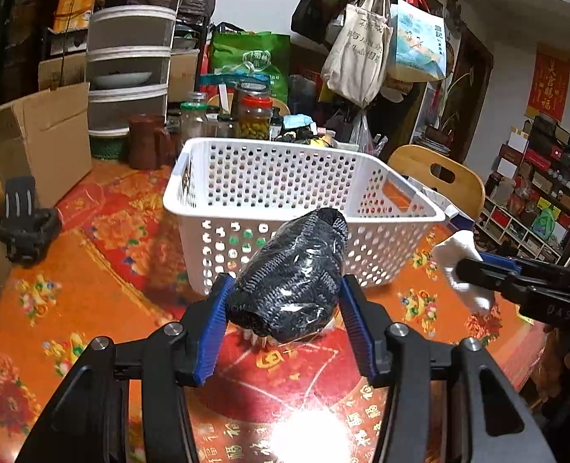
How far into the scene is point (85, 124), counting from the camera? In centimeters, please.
Looks like 38.2cm.
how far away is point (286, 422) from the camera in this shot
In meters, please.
Estimated at 0.178m.
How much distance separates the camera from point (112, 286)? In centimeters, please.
25.0cm, roughly.
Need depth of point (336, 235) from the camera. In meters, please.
It's about 0.121m away.
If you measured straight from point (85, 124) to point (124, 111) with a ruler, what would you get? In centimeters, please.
approx 11.2cm
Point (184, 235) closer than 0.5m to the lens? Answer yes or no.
yes
